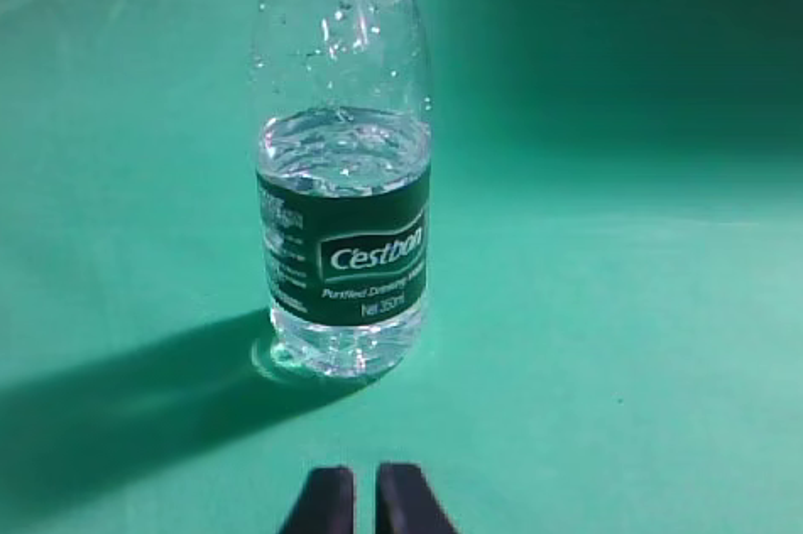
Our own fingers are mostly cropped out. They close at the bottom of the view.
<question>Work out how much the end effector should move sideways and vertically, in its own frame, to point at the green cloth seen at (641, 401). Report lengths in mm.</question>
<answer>Move the gripper 102 millimeters to the right and 68 millimeters down.</answer>
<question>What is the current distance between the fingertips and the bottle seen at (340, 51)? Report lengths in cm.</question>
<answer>It measures 17.0 centimeters.</answer>
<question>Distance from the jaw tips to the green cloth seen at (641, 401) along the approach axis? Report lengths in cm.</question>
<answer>Approx. 17.3 centimeters.</answer>
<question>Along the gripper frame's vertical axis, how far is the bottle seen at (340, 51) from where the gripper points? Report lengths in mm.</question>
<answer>The up/down move of the end effector in its own frame that lines it up with the bottle seen at (340, 51) is 56 millimeters up.</answer>
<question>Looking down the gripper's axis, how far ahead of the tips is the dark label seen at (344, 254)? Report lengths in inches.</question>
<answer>Roughly 6.5 inches.</answer>
